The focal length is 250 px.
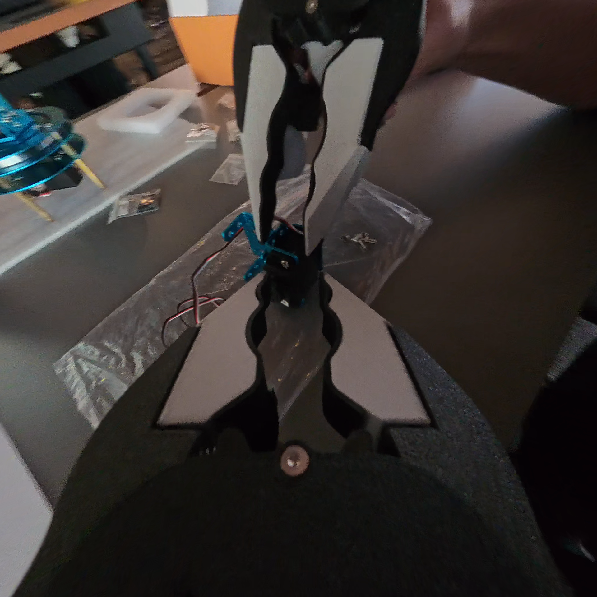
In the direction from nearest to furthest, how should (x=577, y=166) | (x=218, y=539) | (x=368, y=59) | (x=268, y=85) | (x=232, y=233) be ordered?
1. (x=218, y=539)
2. (x=368, y=59)
3. (x=268, y=85)
4. (x=232, y=233)
5. (x=577, y=166)

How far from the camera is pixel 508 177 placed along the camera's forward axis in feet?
0.788

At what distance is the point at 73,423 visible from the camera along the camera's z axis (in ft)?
0.583

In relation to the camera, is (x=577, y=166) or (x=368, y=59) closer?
(x=368, y=59)

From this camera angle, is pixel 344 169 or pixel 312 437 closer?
pixel 344 169

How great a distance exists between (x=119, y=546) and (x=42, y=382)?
0.235 meters

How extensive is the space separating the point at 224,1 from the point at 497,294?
675 mm

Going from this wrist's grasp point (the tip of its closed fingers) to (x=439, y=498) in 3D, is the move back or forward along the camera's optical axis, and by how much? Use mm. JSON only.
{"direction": "back", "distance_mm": 106}

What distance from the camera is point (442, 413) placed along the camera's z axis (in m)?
0.065

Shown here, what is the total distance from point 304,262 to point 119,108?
1.596 ft

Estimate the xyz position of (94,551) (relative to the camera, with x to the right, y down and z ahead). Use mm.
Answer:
(-33, 41, 40)

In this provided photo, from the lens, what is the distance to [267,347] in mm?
186

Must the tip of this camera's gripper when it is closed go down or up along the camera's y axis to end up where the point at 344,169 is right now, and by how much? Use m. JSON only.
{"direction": "up", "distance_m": 0.051}

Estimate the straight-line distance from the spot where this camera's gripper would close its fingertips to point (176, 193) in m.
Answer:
0.239

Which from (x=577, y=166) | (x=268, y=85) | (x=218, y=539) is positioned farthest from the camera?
(x=577, y=166)

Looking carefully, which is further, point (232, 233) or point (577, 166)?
point (577, 166)

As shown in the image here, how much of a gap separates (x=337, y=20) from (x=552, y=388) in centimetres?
22.8

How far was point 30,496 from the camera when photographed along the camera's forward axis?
0.157 m

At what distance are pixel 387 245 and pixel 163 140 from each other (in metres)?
0.362

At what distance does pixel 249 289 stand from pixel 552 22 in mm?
311

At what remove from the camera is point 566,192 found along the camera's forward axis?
221mm

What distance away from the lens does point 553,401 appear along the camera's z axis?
0.480 ft

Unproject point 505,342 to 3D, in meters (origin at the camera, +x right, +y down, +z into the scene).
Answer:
(0.137, 0.029, 0.165)

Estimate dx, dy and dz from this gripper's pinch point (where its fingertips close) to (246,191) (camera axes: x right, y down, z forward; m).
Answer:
(-0.059, -0.108, 0.133)

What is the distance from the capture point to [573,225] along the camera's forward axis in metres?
0.203

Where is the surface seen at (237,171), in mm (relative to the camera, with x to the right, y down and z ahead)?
(-75, -156, 307)

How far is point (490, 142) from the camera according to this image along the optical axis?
0.884ft
